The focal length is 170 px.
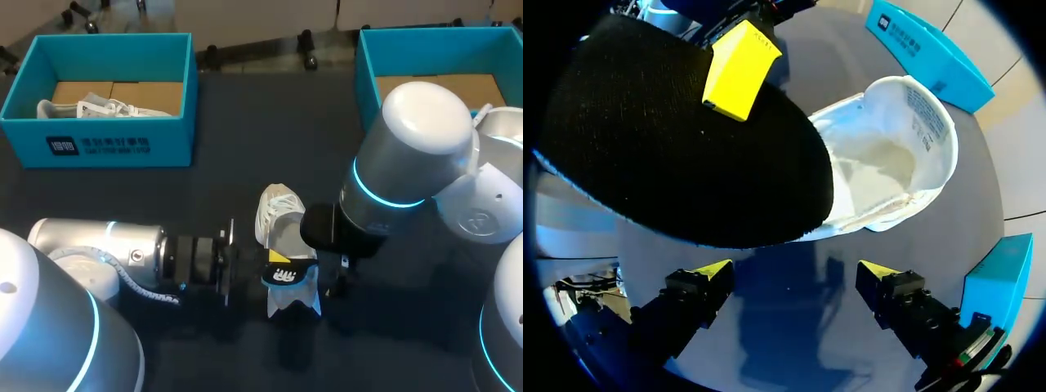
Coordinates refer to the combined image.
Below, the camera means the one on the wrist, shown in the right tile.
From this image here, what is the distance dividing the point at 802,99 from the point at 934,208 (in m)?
0.270

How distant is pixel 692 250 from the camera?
0.602 ft

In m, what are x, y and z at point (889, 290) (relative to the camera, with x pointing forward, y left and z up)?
(0.064, -0.043, -0.042)

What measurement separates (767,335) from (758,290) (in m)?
0.068

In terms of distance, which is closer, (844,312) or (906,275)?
(906,275)

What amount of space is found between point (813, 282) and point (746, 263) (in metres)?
0.082

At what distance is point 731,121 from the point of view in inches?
2.17

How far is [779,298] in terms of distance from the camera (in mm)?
180

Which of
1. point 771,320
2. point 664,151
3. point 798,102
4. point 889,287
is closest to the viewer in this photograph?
point 664,151

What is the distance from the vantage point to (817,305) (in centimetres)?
18.0

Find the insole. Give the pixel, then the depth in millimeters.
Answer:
(687, 155), 45 millimeters

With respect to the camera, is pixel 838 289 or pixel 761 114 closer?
pixel 761 114

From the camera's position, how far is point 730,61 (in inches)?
1.73

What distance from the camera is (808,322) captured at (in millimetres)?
175

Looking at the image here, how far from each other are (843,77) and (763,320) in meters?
0.395

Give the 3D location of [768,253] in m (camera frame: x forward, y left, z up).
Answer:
(0.189, 0.031, -0.060)

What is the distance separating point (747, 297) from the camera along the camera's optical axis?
0.178 m

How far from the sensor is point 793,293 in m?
0.182
